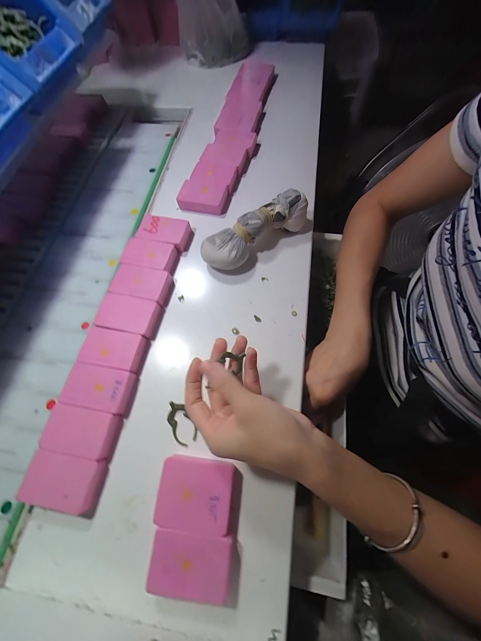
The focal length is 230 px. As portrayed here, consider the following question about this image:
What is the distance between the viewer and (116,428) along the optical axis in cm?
24.5

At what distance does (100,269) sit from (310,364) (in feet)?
1.032

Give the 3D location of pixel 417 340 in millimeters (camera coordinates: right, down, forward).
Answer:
(226, 26, 291)

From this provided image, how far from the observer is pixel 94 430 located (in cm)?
23.6

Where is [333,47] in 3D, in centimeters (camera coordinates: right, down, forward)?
(21.6, -63.2, 52.9)

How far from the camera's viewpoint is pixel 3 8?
0.852 feet

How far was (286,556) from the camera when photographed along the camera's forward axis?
7.95 inches

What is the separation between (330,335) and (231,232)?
0.181 meters

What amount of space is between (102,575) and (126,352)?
202 millimetres

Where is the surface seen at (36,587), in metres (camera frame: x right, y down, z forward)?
(-0.183, 0.240, 0.204)

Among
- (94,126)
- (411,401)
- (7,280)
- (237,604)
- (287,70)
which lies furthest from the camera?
(287,70)

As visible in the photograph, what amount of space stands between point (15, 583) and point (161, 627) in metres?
0.140

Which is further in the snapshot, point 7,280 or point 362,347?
point 7,280

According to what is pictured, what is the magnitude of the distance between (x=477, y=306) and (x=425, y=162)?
0.193 metres

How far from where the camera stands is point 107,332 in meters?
0.274

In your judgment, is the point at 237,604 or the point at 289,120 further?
the point at 289,120

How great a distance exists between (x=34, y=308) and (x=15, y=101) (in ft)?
0.745

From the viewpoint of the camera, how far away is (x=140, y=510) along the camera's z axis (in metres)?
0.220

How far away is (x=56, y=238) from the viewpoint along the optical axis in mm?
349

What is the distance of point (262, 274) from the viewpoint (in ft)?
1.025

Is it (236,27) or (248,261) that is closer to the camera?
(248,261)

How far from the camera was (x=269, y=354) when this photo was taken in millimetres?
271

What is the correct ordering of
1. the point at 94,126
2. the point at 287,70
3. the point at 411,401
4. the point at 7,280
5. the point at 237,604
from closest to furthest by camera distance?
1. the point at 237,604
2. the point at 411,401
3. the point at 7,280
4. the point at 94,126
5. the point at 287,70
